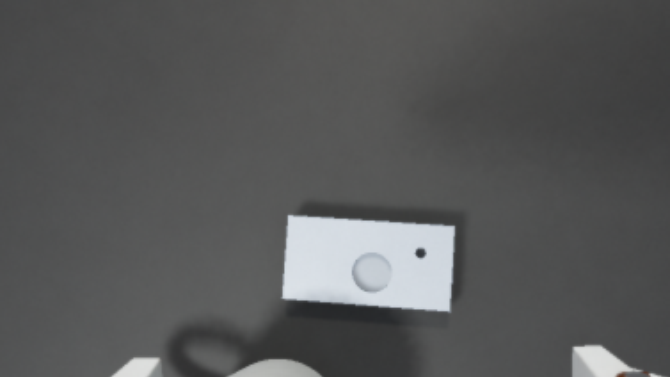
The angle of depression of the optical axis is 82 deg.
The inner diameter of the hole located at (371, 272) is 2 cm.
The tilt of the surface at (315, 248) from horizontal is 0 deg.
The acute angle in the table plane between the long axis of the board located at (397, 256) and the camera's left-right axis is 4 deg.
